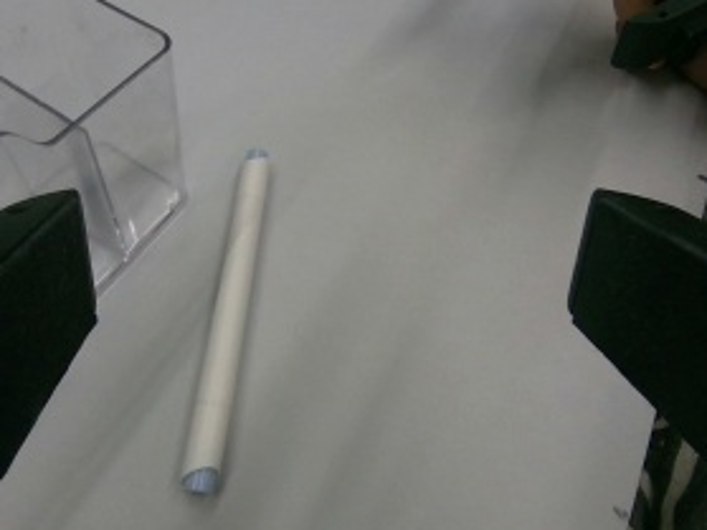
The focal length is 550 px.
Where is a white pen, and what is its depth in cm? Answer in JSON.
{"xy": [201, 467], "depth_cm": 18.4}
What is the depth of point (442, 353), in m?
0.223
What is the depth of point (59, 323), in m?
0.082
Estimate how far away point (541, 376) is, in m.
0.220
